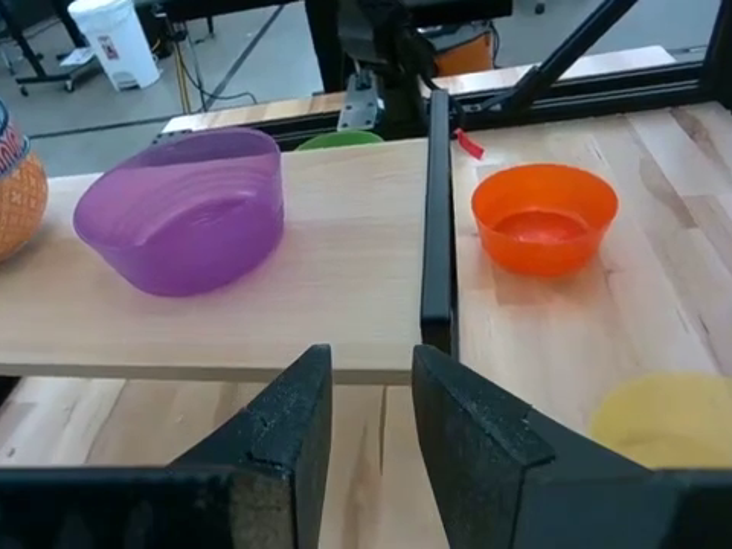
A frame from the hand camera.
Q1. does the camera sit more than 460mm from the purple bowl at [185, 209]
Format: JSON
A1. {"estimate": false}

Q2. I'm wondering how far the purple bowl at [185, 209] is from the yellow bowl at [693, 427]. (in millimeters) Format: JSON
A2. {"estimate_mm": 351}

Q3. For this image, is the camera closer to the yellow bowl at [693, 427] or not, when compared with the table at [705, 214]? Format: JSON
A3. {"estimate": true}

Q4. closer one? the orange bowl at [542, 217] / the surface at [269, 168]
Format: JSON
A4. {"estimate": "surface at [269, 168]"}

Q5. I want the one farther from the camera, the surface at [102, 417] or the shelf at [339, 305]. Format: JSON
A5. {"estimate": "surface at [102, 417]"}

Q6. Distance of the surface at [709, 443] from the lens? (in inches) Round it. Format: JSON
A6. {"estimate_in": 12}

